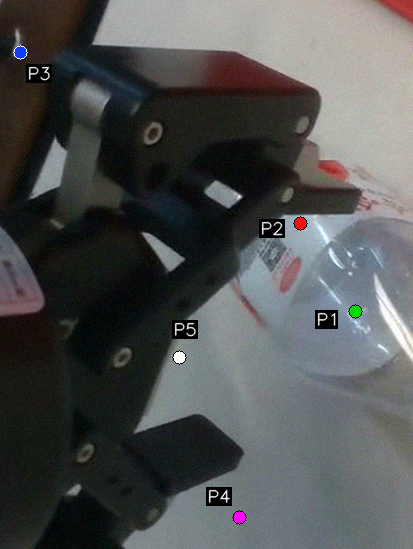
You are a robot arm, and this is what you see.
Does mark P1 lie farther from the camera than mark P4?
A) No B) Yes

A

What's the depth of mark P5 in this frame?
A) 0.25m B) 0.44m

B

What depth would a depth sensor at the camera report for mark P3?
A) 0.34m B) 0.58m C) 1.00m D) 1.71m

C

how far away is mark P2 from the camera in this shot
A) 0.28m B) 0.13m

A

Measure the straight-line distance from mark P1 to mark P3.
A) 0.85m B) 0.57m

A

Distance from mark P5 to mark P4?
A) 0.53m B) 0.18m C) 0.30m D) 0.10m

D

